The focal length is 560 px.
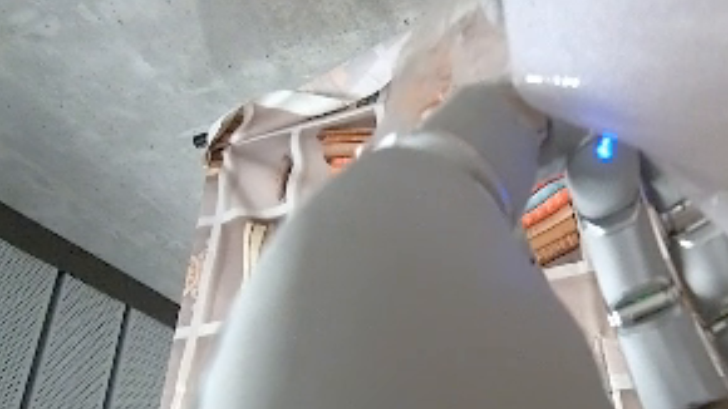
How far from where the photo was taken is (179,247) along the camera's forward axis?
5.507 ft

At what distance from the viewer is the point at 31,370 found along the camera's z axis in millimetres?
1471

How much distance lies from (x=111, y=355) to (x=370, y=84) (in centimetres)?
108.5

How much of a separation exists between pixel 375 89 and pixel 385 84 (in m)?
0.02

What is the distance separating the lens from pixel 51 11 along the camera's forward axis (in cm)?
115.1

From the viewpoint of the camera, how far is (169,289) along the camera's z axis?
6.118 ft

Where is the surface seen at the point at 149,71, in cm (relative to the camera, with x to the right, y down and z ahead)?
(-37.4, -21.2, 122.6)

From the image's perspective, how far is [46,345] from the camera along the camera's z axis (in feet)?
4.99

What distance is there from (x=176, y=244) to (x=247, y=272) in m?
0.79

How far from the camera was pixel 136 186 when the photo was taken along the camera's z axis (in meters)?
1.49

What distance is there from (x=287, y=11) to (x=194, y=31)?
0.567 ft

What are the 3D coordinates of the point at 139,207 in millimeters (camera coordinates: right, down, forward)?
(-518, 22, 1555)

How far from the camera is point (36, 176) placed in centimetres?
148.6

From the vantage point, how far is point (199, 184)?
1.47 m

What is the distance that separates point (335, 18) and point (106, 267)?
40.27 inches

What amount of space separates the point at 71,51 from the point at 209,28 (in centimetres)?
25.3

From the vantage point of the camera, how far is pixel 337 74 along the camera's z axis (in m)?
1.05

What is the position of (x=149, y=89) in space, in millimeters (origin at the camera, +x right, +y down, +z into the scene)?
(-386, -188, 1260)
